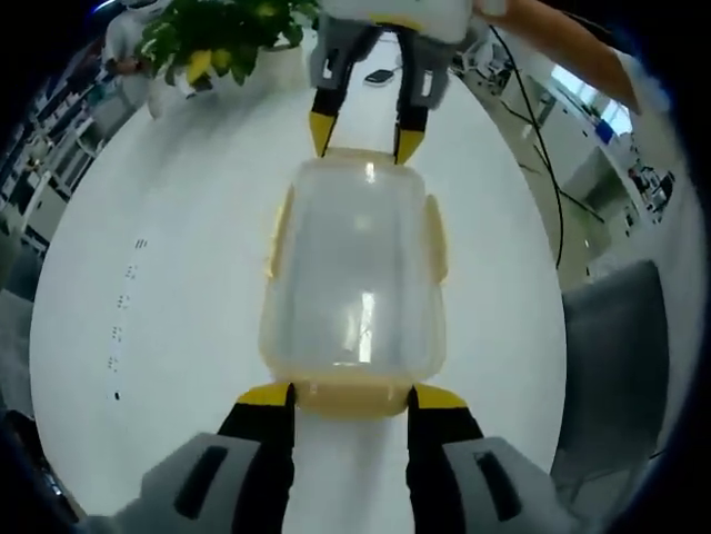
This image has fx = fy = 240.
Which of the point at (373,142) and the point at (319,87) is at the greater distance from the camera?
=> point at (373,142)
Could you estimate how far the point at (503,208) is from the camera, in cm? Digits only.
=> 27.8
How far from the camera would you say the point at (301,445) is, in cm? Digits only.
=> 16.4
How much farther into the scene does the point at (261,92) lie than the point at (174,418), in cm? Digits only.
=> 18.6
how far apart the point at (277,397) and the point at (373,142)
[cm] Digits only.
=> 33.4
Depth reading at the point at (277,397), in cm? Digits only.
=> 9.0
